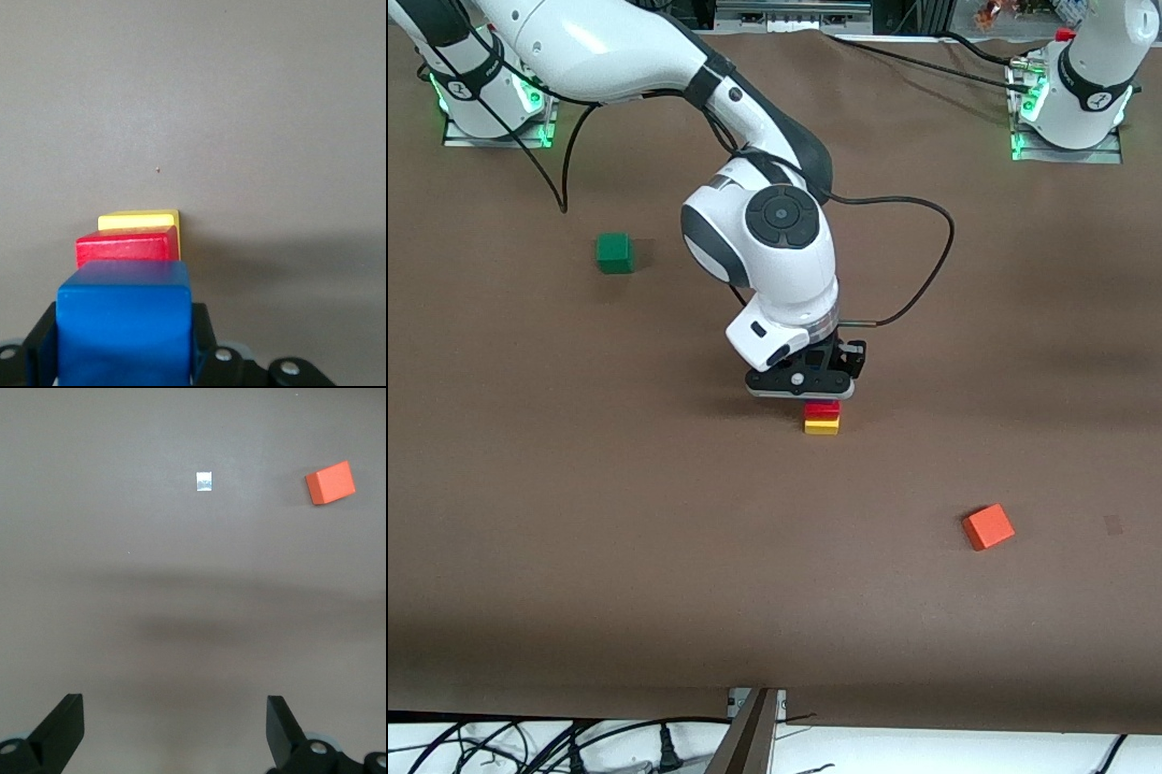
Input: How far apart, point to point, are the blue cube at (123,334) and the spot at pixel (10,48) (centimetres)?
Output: 26.0
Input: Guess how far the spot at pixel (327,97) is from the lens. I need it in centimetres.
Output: 27.6
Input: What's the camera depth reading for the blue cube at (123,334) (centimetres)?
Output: 12.9
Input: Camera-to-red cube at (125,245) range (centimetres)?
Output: 18.6
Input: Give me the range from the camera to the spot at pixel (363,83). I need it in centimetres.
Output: 27.5
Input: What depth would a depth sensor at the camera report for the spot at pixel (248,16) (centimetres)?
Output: 27.6
